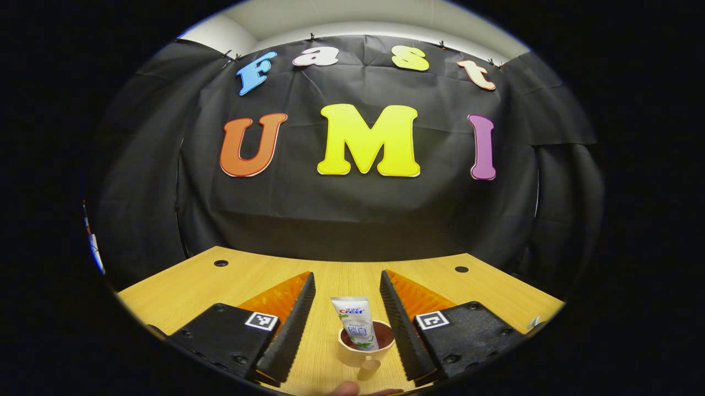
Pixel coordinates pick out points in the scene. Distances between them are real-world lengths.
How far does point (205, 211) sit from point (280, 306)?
737 millimetres

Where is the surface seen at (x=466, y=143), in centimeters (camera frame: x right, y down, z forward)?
(44.2, -25.6, 53.2)

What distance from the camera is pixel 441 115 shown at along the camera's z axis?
1.788ft

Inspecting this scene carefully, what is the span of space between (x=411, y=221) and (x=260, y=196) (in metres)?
0.538

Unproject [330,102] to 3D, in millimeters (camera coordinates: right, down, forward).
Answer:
(-75, -424, 556)

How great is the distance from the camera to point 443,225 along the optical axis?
57.6 centimetres

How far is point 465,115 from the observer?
0.533 metres

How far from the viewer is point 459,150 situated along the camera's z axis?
53.8cm

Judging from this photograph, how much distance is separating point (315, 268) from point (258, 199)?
0.333 meters

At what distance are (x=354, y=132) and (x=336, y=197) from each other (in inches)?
10.36

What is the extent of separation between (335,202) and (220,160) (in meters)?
0.509

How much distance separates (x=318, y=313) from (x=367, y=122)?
2.135 ft

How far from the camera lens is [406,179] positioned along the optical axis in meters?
0.564

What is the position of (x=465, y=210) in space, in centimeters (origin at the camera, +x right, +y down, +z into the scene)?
(43.2, 3.5, 56.0)

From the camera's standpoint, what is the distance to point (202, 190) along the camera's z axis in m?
0.533

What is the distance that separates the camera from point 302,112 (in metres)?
0.560

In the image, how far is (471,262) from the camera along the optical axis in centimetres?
50.0

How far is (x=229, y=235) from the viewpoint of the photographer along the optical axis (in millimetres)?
573
